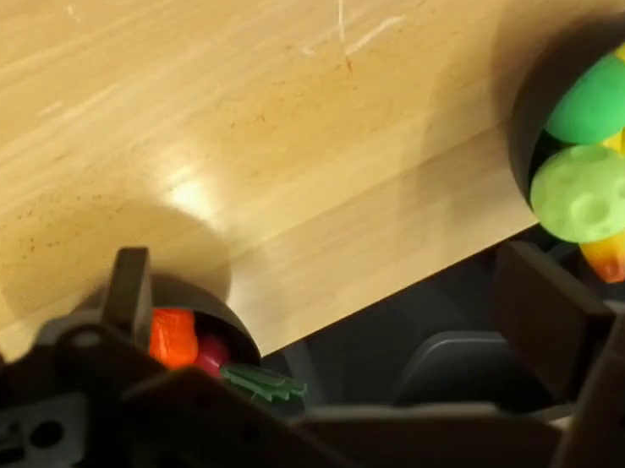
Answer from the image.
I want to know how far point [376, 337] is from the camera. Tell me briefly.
Somewhere near 157.3 cm.

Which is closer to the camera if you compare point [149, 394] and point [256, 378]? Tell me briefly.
Closer: point [149, 394]

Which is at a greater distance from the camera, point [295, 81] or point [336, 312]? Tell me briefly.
Point [336, 312].

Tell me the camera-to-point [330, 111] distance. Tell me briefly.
I'd say 43.7 cm.

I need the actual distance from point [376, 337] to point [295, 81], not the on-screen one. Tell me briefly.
Around 122.4 cm, point to point.

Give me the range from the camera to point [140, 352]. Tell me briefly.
10.3 cm or so.

